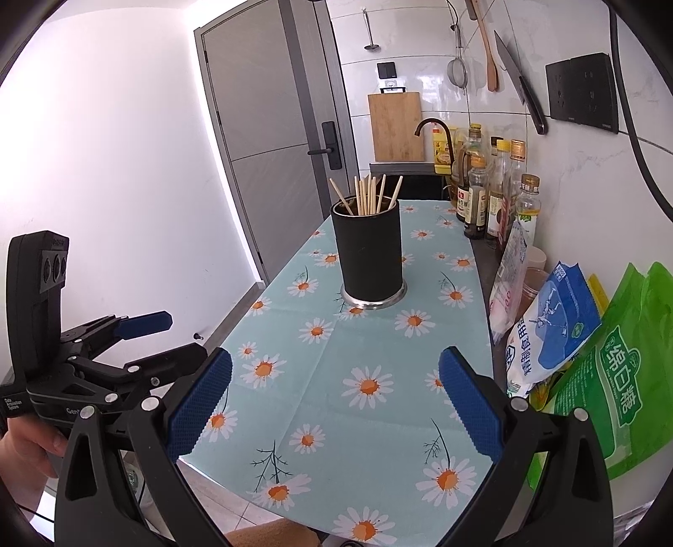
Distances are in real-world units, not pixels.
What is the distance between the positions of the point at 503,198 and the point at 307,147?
1.207 metres

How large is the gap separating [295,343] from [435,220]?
0.520 metres

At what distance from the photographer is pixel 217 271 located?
5.600 ft

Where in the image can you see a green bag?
(606,379)

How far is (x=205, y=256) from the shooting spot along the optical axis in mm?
1600

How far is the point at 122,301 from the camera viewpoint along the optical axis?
1.037m

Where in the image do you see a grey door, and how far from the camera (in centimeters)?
(269, 139), 137.3 centimeters

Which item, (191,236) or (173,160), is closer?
(173,160)

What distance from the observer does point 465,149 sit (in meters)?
0.545

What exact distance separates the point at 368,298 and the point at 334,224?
0.444 feet

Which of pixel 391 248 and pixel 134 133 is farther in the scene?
pixel 134 133

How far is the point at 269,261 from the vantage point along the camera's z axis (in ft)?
6.474

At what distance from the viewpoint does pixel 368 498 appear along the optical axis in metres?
0.189

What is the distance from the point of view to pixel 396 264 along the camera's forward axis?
0.412 m

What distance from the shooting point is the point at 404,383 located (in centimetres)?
30.2

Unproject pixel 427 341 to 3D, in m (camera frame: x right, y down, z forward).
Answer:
(0.135, 0.091, 0.349)

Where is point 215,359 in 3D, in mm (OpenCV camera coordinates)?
(-49, 33, 95)

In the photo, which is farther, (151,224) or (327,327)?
(151,224)

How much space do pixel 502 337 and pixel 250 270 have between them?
6.458ft
